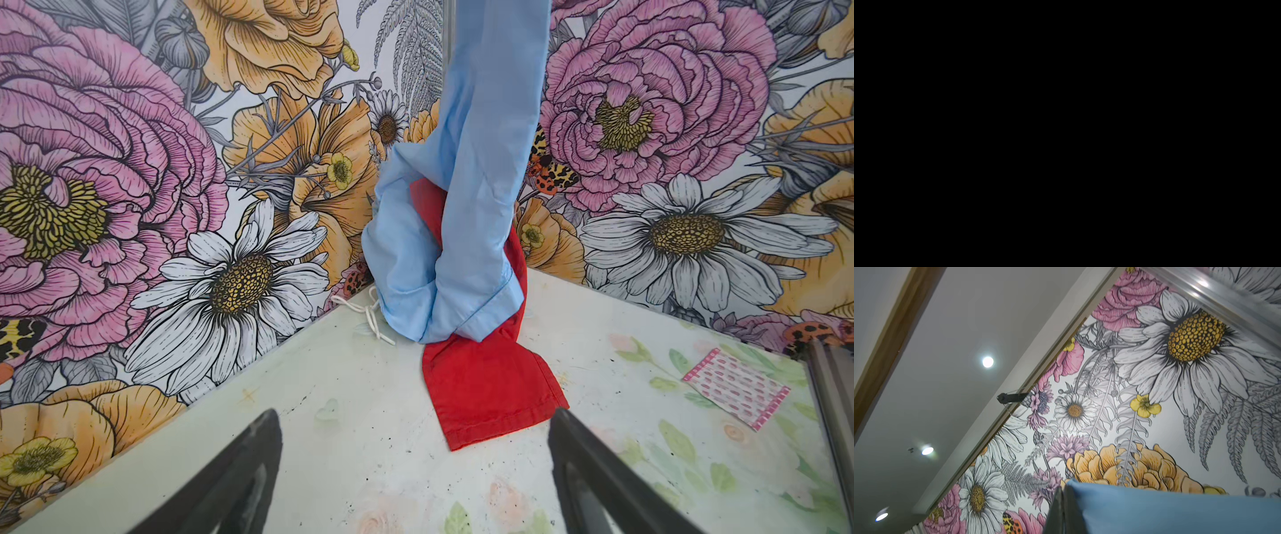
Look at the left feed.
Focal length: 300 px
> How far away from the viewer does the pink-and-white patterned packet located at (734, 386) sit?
44.2 cm
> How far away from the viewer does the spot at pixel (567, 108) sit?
60.9 cm
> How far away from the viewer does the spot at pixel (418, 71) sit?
66.2 cm
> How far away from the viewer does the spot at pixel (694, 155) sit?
51.2 cm
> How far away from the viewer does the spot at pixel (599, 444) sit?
7.6 cm
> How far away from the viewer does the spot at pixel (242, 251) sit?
48.1 cm
